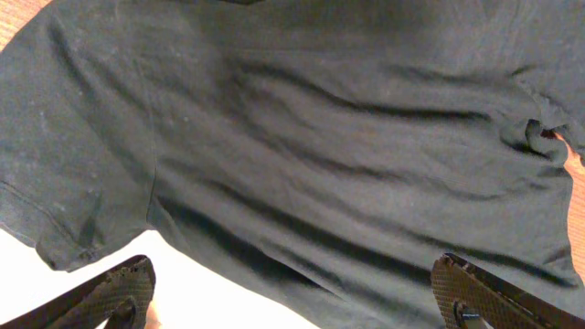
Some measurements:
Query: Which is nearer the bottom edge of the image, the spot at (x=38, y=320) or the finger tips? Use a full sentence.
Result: The spot at (x=38, y=320) is closer to the bottom edge than the finger tips.
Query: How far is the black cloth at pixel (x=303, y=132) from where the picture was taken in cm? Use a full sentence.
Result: The camera sees the black cloth at a depth of 23.4 centimetres.
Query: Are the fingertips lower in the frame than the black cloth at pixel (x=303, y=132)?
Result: Yes.
